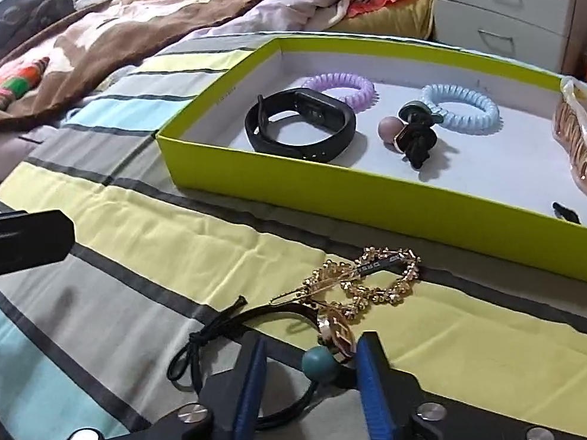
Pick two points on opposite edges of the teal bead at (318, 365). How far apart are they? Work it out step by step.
Real size: about 1.3 cm
Endpoints: (307, 350), (330, 381)
Size in pixels = sqrt((330 - 307)^2 + (381 - 350)^2) = 39 px
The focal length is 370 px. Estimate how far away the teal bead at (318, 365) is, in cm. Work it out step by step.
Depth = focal length * real size / size in pixels = 370 * 1.3 / 39 = 12.3 cm
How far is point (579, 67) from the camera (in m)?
0.768
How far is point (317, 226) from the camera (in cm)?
16.5
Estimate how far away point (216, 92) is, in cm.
20.9
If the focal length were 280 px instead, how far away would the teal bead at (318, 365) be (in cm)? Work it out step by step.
Depth = focal length * real size / size in pixels = 280 * 1.3 / 39 = 9.3 cm
